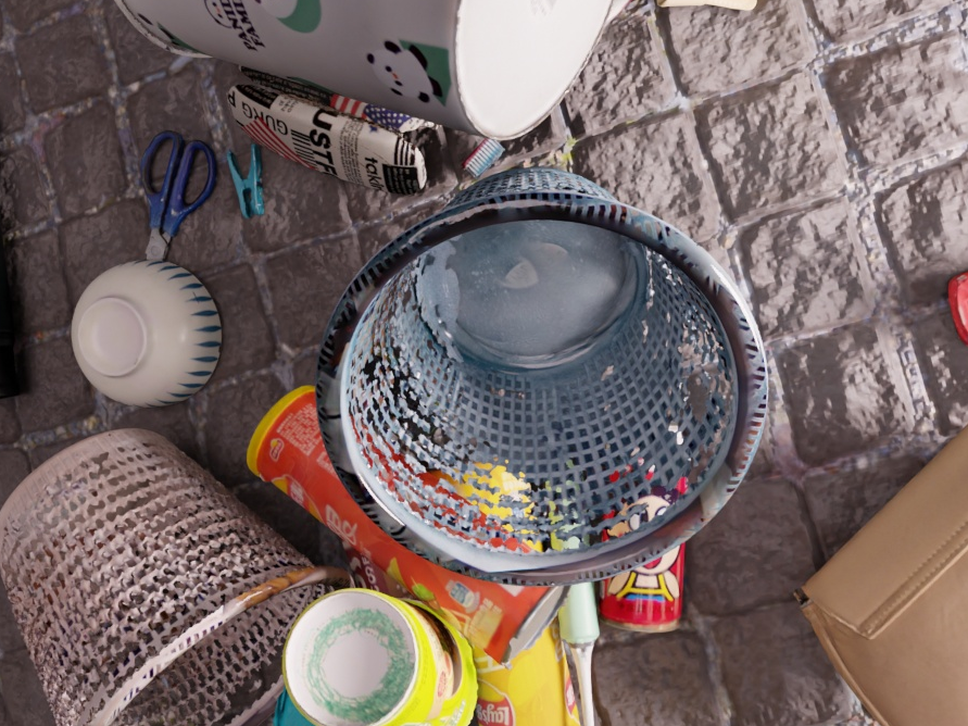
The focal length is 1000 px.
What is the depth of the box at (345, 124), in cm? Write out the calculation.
Opposite edges: (228, 103), (426, 163)
Actual size across the line of sight ≈ 15.0 cm
Size in pixels = √((426 − 228)² + (163 − 103)²) = 207 px
Distance from the camera = focal length × actual size / size in pixels = 1000 × 15.0 / 207 = 72.5 cm
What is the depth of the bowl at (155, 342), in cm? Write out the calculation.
Opposite edges: (70, 333), (222, 333)
Actual size across the line of sight ≈ 11.6 cm
Size in pixels = 222 − 70 = 152 px
Distance from the camera = focal length × actual size / size in pixels = 1000 × 11.6 / 152 = 76.3 cm
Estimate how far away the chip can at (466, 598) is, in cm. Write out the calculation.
Opposite edges: (260, 421), (536, 639)
Actual size across the line of sight ≈ 22.2 cm
Size in pixels = √((536 − 260)² + (639 − 421)²) = 352 px
Distance from the camera = focal length × actual size / size in pixels = 1000 × 22.2 / 352 = 63.1 cm
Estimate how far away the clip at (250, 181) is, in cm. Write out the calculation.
Opposite edges: (230, 150), (249, 218)
Actual size across the line of sight ≈ 5.4 cm
Size in pixels = √((249 − 230)² + (218 − 150)²) = 71 px
Distance from the camera = focal length × actual size / size in pixels = 1000 × 5.4 / 71 = 76.1 cm
